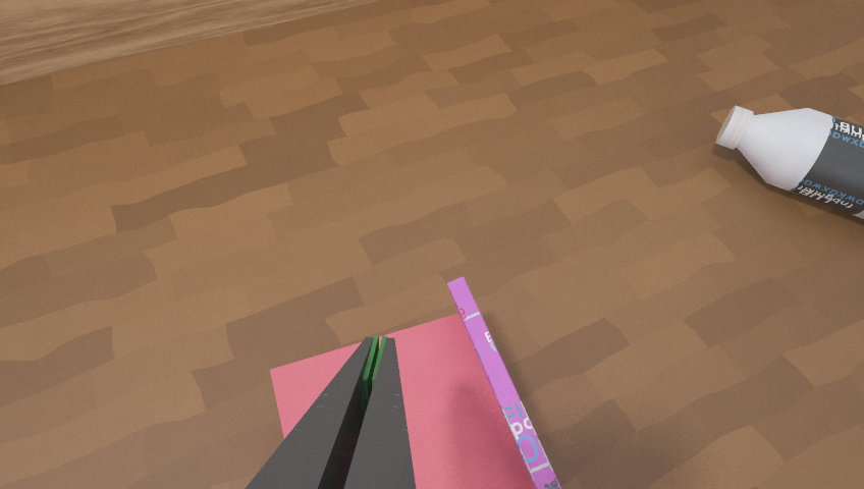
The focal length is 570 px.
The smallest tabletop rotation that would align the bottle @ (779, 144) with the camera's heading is 66 deg.
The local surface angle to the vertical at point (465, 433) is 90 deg.
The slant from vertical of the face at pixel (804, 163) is 22 deg.
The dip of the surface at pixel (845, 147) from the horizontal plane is 31 deg.
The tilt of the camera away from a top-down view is 36 deg.
